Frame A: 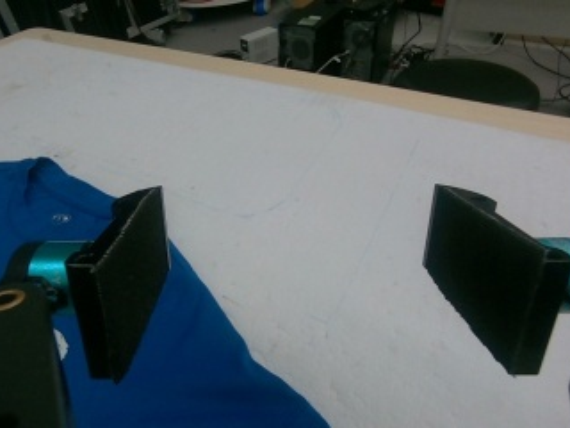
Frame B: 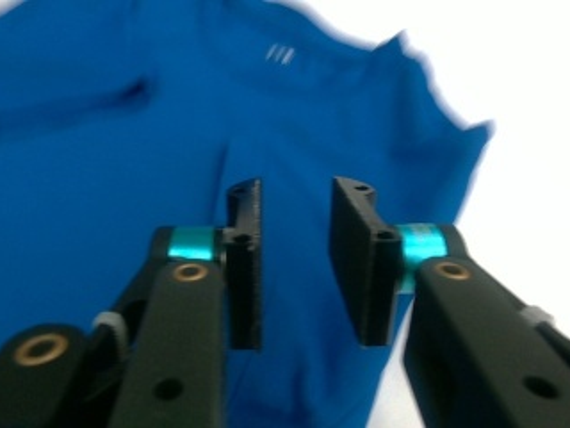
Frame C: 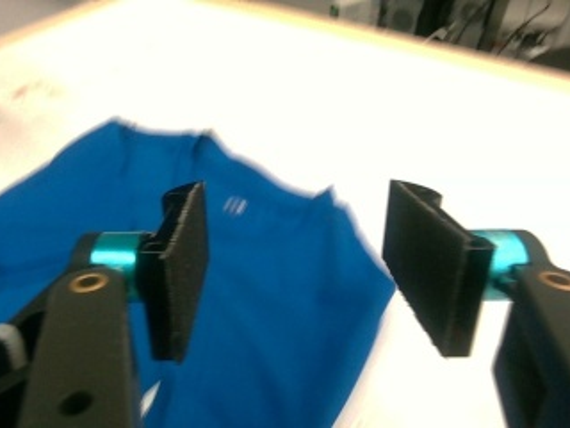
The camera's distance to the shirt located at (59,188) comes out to 28.6 centimetres.
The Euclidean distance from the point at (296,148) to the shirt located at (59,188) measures 18.8 centimetres.
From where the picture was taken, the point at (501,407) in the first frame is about 18.8 centimetres away.
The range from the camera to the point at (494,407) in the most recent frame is 18.4 centimetres.
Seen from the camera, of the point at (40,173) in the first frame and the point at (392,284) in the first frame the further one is the point at (40,173) in the first frame.
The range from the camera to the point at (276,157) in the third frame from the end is 33.9 centimetres.
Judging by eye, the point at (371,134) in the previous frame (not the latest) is 19.6 centimetres from the camera.
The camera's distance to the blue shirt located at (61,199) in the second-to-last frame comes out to 16.9 centimetres.
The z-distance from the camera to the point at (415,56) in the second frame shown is 20.7 centimetres.
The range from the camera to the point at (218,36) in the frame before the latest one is 22.7 centimetres.
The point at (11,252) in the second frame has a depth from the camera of 15.6 centimetres.
